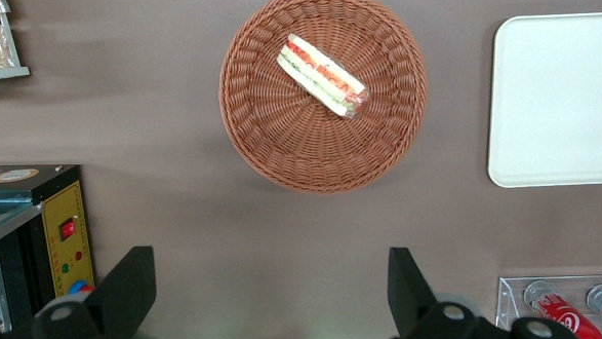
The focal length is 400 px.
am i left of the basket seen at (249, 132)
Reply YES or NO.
NO
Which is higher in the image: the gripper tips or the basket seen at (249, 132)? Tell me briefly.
The basket seen at (249, 132) is higher in the image.
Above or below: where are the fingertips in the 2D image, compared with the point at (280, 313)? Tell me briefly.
In the 2D image, the fingertips are above the point at (280, 313).
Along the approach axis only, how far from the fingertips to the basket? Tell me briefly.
Approximately 440 mm.
